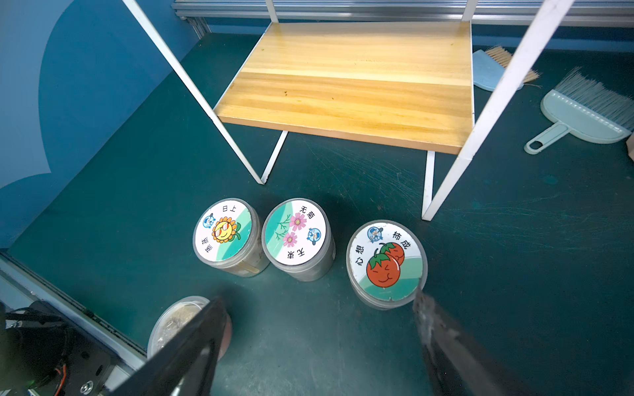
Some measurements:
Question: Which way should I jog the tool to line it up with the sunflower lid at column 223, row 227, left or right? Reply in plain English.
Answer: Going by the photo, left.

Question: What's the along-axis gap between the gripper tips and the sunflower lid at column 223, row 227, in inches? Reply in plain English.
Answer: 7.0 in forward.

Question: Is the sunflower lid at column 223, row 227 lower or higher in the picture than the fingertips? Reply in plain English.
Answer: The sunflower lid at column 223, row 227 is higher in the picture.

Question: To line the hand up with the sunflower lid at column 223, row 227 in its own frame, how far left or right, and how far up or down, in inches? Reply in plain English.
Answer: Move 5.0 in left and 3.5 in down.

